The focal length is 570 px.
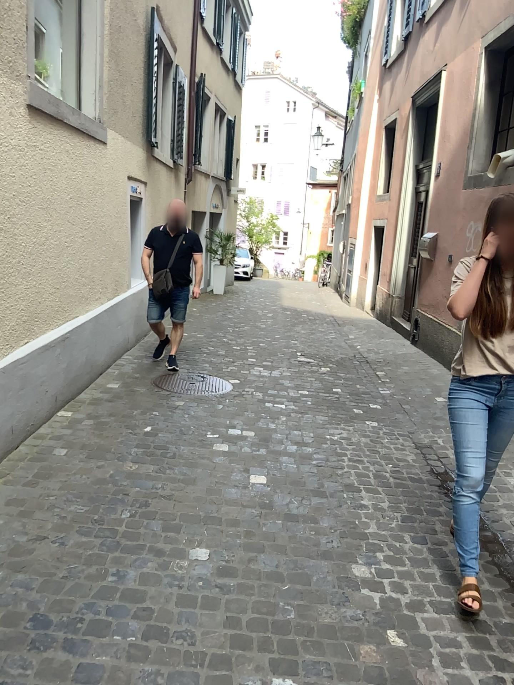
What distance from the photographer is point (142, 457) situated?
11.1 ft

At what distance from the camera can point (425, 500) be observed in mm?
3168

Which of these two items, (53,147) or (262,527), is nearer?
(262,527)

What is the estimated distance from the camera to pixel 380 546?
266 centimetres

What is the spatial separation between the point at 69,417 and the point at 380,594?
239 cm

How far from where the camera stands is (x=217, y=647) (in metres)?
1.93

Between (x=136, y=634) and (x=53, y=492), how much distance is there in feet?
3.59

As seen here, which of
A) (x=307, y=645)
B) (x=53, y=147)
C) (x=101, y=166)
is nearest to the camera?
(x=307, y=645)

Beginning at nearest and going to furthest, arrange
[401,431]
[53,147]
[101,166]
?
[53,147] < [401,431] < [101,166]

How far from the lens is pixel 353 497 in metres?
3.13

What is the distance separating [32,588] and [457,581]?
1.73 metres

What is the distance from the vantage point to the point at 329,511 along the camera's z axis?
295cm

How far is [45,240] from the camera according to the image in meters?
3.63

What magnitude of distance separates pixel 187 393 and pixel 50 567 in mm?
2533

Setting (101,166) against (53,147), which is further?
(101,166)

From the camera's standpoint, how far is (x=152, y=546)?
2469mm

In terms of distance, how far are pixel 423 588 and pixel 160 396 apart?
2704 mm

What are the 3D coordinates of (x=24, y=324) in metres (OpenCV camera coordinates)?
(-1.36, -0.07, 3.36)

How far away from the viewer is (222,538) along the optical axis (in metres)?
2.59

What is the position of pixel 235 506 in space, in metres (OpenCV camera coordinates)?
(-0.10, 0.87, 2.91)

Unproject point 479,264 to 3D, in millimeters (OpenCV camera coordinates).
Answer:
(908, -285, 2322)

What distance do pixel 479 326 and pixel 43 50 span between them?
10.8ft
